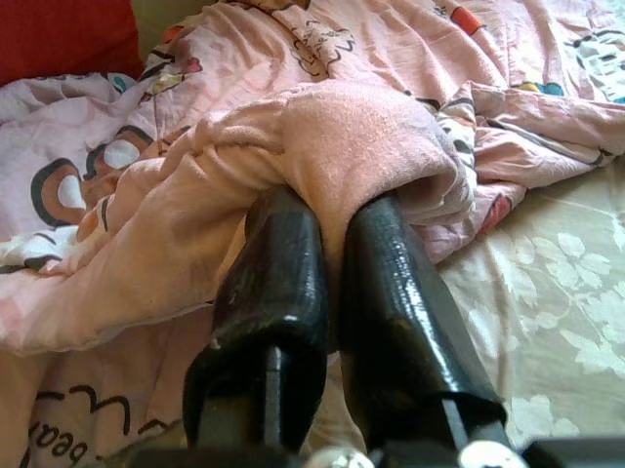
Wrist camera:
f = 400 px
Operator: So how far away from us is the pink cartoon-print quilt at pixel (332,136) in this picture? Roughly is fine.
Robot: ~8 centimetres.
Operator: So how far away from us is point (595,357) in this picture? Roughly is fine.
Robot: ~35 centimetres.
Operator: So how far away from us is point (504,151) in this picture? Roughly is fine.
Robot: ~43 centimetres.
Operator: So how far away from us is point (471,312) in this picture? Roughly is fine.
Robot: ~37 centimetres.
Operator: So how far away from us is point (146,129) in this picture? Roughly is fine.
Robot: ~49 centimetres.
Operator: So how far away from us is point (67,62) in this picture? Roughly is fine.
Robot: ~54 centimetres.
